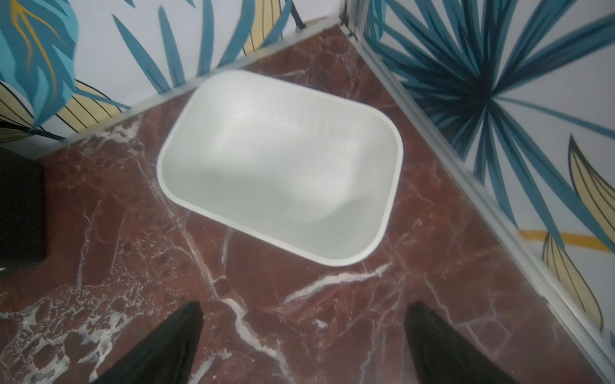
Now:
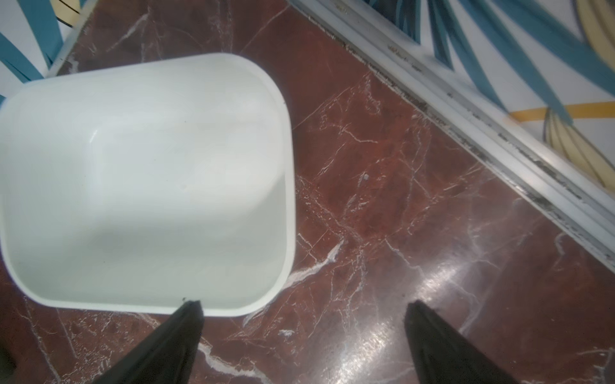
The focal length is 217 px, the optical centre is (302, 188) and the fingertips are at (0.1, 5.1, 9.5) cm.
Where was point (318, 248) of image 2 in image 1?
[370, 260]
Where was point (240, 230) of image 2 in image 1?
[313, 223]
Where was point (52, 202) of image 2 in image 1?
[196, 138]
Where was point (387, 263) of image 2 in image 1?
[421, 294]
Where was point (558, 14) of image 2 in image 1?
[563, 175]
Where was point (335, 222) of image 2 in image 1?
[389, 246]
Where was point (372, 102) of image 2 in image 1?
[435, 178]
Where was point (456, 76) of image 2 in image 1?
[486, 192]
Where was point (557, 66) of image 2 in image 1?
[558, 204]
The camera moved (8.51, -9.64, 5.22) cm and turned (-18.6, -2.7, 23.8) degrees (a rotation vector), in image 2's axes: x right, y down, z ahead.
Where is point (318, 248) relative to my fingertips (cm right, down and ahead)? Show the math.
In image 1: (370, 260)
Lens distortion: small
Without the rotation = (370, 260) rotated by (18.6, 2.7, -23.8) degrees = (388, 155)
Parallax in y = 155 − 248 = -93 px
Pixels from centre = 155 − 188 = -33 px
Depth = (focal length × move down − pixels from centre × move ahead) ÷ parallax = (217 × (-9.64) − (-33) × 5.22) ÷ (-93) = (-2091.88 − (-172.26)) ÷ (-93) = -1919.62 ÷ (-93) = 20.6 cm
Right of the camera ≈ 1.5 cm
Down from the camera ≈ 5.3 cm
Offset = (right, down, depth) − fingertips = (1.5, 5.3, 20.6) − (0.1, 5.1, 9.5) = (1.4, 0.2, 11.1) cm
Between the fingers? no
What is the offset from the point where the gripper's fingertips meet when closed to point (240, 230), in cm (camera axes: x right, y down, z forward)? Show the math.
In image 1: (313, 223)
Lens distortion: small
Without the rotation = (313, 223) rotated by (18.6, 2.7, -23.8) degrees = (322, 144)
Parallax in y = 144 − 230 = -86 px
Pixels from centre = 144 − 188 = -44 px
Depth = (focal length × move down − pixels from centre × move ahead) ÷ parallax = (217 × (-9.64) − (-44) × 5.22) ÷ (-86) = (-2091.88 − (-229.68)) ÷ (-86) = -1862.2 ÷ (-86) = 21.7 cm
Right of the camera ≈ -6.2 cm
Down from the camera ≈ 3.9 cm
Offset = (right, down, depth) − fingertips = (-6.2, 3.9, 21.7) − (0.1, 5.1, 9.5) = (-6.3, -1.2, 12.2) cm
Between the fingers? no
